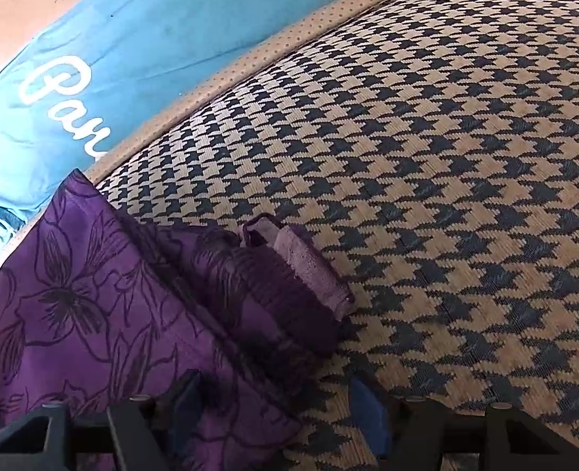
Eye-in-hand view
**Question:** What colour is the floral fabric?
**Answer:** The floral fabric is purple with dark line patterns.

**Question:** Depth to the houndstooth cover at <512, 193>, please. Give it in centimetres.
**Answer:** Approximately 17.8 cm.

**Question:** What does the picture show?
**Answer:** A purple floral cloth lies on a tan and black houndstooth surface, with blue fabric bearing white lettering behind it and dark gripper parts at the bottom edge.

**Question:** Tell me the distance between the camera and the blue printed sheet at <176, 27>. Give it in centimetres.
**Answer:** About 35.8 cm.

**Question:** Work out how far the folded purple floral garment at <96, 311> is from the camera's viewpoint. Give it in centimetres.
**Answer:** 20.5 cm, roughly.

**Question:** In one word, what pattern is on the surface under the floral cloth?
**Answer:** Houndstooth

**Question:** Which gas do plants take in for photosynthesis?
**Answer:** Carbon dioxide

